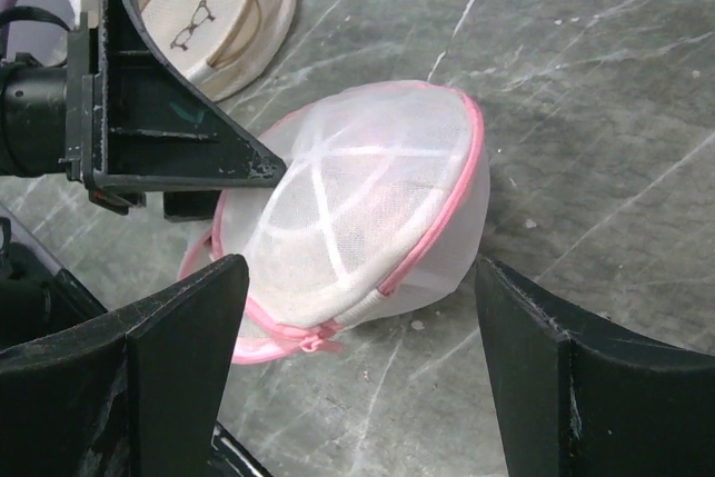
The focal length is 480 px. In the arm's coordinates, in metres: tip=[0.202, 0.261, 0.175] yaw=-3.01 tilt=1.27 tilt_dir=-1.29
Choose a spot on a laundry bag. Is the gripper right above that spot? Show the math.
Laundry bag: at (355, 238)
Going straight down, the gripper lands at: (486, 329)
Gap right in the picture ~ -0.022 m
Gap up in the picture ~ 0.023 m
Picture right, in the arm's axes = (cos(yaw), sin(yaw)) = (cos(-3.01), sin(-3.01)) = (-0.991, -0.131)
Picture up, in the arm's axes = (-sin(yaw), cos(yaw)) = (0.131, -0.991)
Move = gap right * picture right + gap up * picture up = -0.022 * (-0.991, -0.131) + 0.023 * (0.131, -0.991) = (0.025, -0.020) m
Target = tip + move = (0.202, 0.261) + (0.025, -0.020) = (0.227, 0.241) m
Distance to move = sqrt(0.025**2 + (-0.020)**2) = 0.032 m
Lined up (within 0.02 m)? 0.032 >= 0.02, so no
